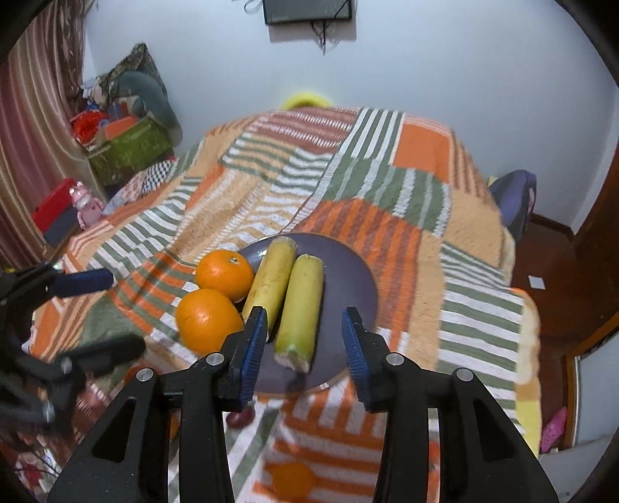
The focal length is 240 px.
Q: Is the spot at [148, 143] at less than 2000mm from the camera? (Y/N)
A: Y
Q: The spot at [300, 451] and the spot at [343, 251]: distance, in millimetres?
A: 212mm
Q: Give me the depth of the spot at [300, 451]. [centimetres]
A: 15.1cm
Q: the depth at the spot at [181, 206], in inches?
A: 15.8in
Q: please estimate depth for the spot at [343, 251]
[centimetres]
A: 26.8cm
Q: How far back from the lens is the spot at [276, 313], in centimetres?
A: 22.5cm
